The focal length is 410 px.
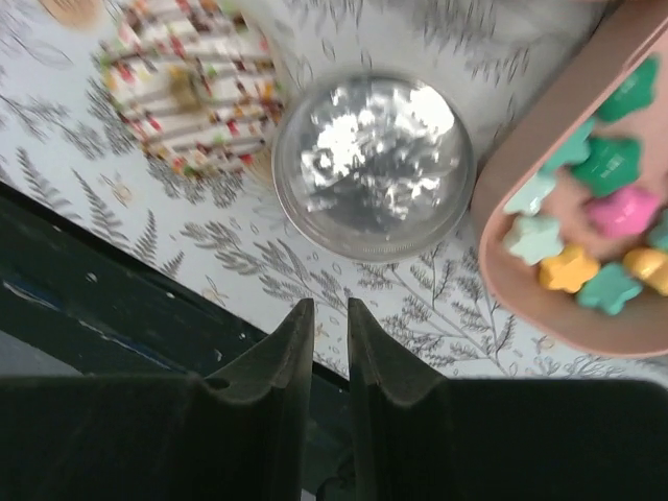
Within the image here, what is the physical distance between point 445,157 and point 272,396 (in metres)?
0.143

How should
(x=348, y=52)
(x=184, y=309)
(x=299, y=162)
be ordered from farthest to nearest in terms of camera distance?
(x=184, y=309)
(x=299, y=162)
(x=348, y=52)

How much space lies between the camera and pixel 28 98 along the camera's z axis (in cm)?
19.5

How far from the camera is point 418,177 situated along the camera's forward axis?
184 mm

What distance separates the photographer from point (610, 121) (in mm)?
147

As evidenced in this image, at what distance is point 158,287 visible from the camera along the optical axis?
0.250m

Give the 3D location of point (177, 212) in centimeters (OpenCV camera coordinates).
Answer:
(-8.2, -2.3, 21.6)

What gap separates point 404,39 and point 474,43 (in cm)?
2.6

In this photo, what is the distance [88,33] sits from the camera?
0.174 meters

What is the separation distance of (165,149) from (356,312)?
100 millimetres

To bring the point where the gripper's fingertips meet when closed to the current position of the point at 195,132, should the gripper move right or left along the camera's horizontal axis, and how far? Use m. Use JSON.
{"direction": "left", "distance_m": 0.052}

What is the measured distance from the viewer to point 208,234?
220 mm

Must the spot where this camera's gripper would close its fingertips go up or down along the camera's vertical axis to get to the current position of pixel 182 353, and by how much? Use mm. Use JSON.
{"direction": "down", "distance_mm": 48}

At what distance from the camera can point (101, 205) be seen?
22.2 centimetres

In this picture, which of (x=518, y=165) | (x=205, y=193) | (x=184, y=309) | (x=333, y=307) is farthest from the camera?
(x=184, y=309)

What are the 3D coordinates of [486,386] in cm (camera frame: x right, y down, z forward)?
(1.3, 1.1, 3.4)

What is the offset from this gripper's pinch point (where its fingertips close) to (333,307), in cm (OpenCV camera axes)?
(0.1, 1.0, 8.3)

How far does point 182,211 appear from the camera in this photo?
0.215 m

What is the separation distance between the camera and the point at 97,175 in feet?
0.695

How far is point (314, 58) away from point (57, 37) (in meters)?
0.115

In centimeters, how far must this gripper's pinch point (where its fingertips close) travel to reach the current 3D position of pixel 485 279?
5.9

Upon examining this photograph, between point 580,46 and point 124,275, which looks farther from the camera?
point 124,275

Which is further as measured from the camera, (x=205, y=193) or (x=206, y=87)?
(x=205, y=193)

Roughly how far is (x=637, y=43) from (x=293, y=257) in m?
0.161

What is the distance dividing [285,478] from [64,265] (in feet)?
0.816

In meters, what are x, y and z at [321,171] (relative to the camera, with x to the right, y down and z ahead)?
(-0.006, -0.038, 0.188)
